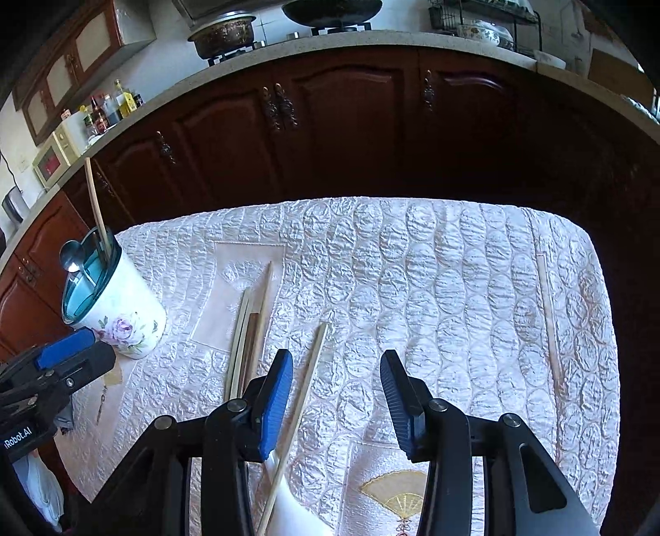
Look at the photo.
1. The surface at 295,272 or the surface at 169,253: which one is farther away from the camera?
A) the surface at 169,253
B) the surface at 295,272
A
2. The surface at 479,397 or the surface at 274,332: which one is farther away from the camera?
A) the surface at 274,332
B) the surface at 479,397
A
3. How far off is the surface at 524,229 from whoever took this picture?
A) 21.4cm
B) 9.8cm
C) 46.9cm
D) 4.5cm
A
4. Give me the depth of the surface at 436,274.
A) 16.0cm
B) 10.7cm
C) 7.2cm
D) 23.7cm
D
5. How far does the camera sit from the surface at 519,341?
A) 19.3cm
B) 35.0cm
A
